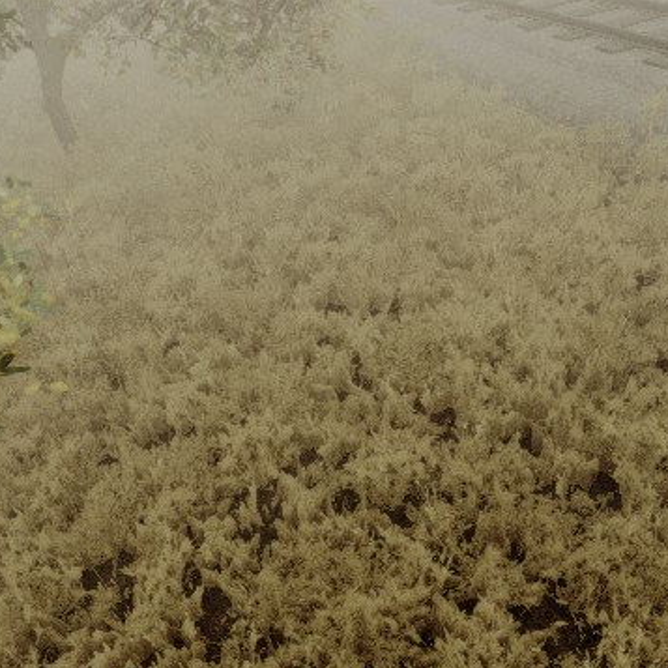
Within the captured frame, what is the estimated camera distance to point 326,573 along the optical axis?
4.04 meters

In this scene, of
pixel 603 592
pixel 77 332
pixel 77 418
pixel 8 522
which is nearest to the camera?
pixel 603 592

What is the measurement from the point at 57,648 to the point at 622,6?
45.8 feet

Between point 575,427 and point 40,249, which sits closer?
point 575,427

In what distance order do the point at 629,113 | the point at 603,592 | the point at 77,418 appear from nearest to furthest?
the point at 603,592 < the point at 77,418 < the point at 629,113

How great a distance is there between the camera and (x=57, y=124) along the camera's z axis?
9.89m

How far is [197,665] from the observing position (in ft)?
11.6

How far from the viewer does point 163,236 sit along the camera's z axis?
7619mm

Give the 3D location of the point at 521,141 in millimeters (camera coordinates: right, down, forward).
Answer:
(2546, -2656, 8643)

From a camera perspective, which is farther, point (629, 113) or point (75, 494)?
point (629, 113)

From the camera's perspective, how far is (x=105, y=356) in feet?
20.4

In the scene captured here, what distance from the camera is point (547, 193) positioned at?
7283mm

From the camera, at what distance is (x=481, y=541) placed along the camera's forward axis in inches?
172

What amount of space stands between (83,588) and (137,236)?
5112 mm

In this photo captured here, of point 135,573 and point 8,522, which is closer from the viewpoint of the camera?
point 135,573

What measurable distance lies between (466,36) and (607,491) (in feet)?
34.9

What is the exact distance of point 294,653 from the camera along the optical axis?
11.6 feet

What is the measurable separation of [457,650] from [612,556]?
129cm

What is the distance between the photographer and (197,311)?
652 centimetres

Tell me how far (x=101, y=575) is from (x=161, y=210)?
5336 millimetres

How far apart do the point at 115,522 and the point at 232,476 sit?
37.2 inches

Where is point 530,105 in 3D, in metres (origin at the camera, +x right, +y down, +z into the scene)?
(3.07, -3.61, 9.95)

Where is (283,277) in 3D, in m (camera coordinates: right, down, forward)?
(-0.64, -0.66, 7.17)
